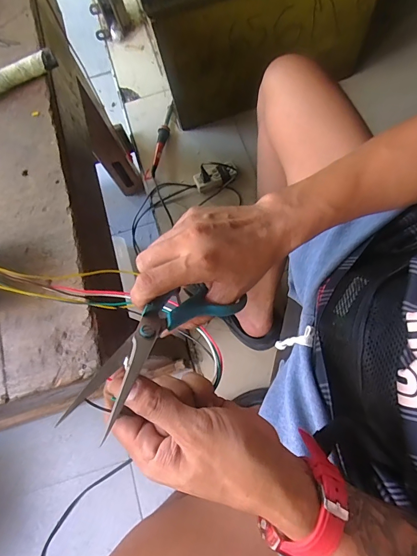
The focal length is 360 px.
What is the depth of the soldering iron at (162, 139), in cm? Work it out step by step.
Edge pixels: (169, 105), (155, 176)
Physical size across the line of sight: about 18.8 cm
Apparent size = sqrt((169 - 155)^2 + (176 - 105)^2) = 72 px
Distance = focal length * physical size / apparent size = 360 * 18.8 / 72 = 94.0 cm
